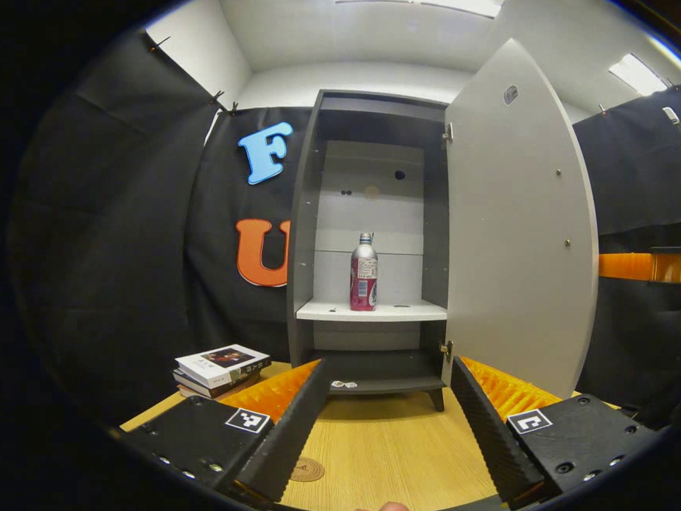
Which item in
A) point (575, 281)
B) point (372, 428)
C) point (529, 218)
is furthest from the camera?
point (372, 428)

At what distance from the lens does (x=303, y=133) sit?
106.4 centimetres

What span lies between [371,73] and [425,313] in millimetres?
2014

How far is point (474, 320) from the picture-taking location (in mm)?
389

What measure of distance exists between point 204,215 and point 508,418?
1177mm

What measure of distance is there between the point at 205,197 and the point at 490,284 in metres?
1.137

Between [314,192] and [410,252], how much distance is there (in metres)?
0.375

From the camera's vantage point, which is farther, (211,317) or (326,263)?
(211,317)

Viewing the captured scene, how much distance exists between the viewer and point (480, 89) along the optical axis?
351 mm

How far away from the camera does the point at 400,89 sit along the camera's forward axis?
1.428 m

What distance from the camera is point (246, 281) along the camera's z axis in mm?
976

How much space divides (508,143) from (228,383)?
85.4cm

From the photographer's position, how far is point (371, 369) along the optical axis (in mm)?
572

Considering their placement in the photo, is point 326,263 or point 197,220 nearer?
point 326,263

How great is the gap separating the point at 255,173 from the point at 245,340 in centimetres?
81.8

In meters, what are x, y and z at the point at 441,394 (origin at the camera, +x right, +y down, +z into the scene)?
(0.221, 0.391, 0.482)

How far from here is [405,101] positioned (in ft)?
1.751

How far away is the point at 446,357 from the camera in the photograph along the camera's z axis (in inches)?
18.39

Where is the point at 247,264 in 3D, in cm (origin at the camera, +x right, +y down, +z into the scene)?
(-38.7, 4.4, 98.1)

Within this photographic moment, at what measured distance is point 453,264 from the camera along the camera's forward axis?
1.609 ft

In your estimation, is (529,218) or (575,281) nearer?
(575,281)

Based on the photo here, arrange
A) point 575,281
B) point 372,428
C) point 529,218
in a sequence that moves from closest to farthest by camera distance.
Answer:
1. point 575,281
2. point 529,218
3. point 372,428

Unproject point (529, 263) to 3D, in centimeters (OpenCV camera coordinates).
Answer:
(24.7, 1.4, 26.1)
